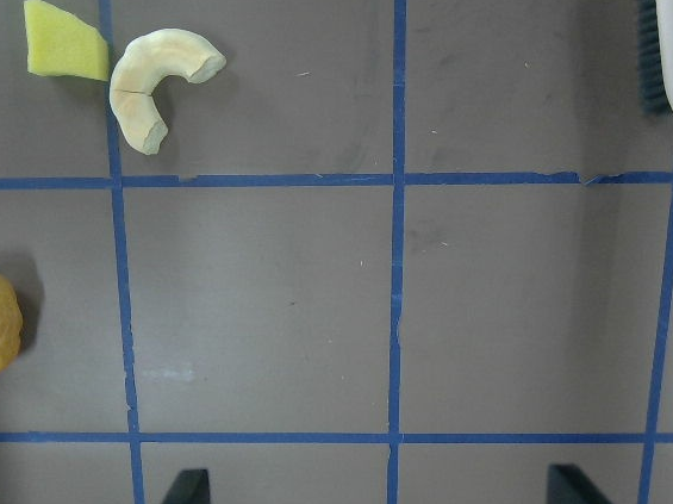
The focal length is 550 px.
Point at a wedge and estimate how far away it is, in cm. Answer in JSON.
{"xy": [64, 42], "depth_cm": 43.8}
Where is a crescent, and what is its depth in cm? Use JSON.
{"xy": [155, 76], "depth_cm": 44.7}
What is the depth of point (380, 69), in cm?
45.9
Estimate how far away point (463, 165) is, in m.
0.472
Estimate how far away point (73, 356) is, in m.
0.512
